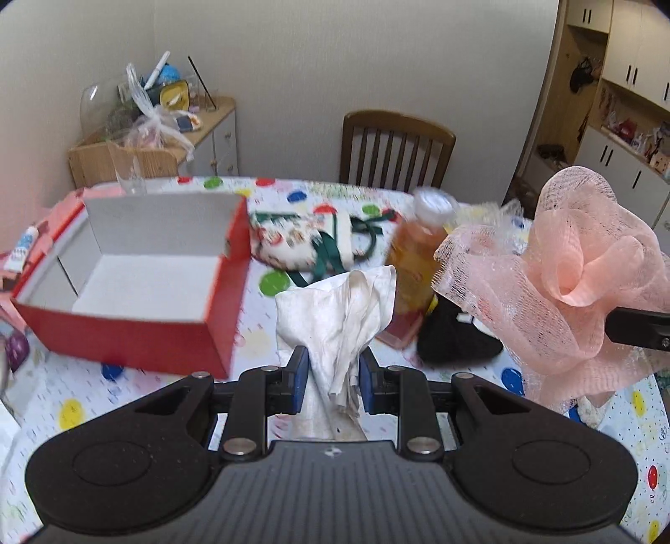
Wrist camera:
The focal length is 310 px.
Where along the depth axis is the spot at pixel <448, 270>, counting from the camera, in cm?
The spot at pixel <448, 270> sits about 15.0 cm away.
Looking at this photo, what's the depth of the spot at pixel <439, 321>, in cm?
I'd say 31.6 cm.
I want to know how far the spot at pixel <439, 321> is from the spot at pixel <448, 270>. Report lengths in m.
Just about 0.183 m.
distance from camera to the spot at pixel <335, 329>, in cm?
Maybe 14.4 cm.
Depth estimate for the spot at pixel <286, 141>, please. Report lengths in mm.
The depth is 1156 mm.
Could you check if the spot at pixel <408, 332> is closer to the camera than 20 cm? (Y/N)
N
